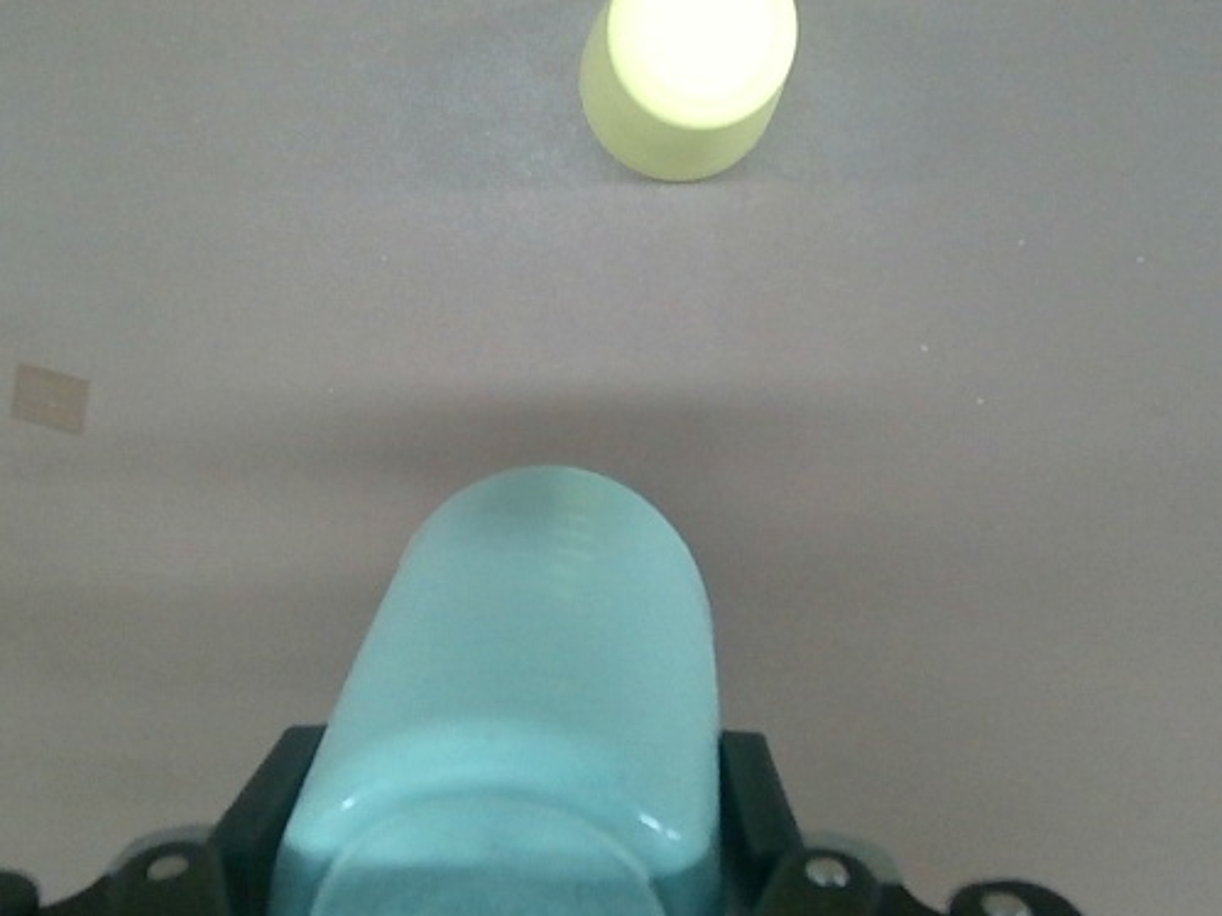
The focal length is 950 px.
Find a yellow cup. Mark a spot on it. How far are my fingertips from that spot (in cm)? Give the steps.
Where the fingertips would meet: pixel (531, 775), depth: about 16.4 cm
Yellow cup: pixel (689, 57), depth: about 28.2 cm
Ahead = object depth - fingertip depth = 28.2 - 16.4 = 11.8 cm
Right of the fingertips: about 3.9 cm
Down from the fingertips: about -17.1 cm
Straight-line distance = sqrt(ahead^2 + right^2 + down^2) = sqrt(11.8^2 + 3.9^2 + (-17.1)^2) = 21.1 cm
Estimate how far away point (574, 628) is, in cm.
14.1
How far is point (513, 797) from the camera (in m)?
0.114
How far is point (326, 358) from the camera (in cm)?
38.1
